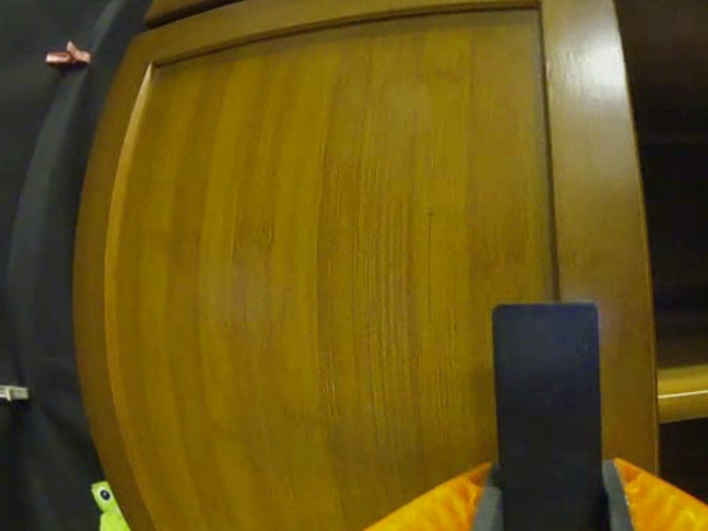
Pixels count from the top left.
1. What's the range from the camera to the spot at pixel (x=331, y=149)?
~8 in
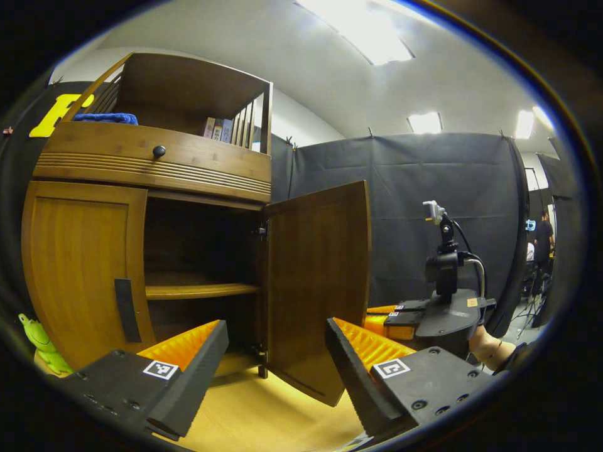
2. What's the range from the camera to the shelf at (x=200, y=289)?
~15 in
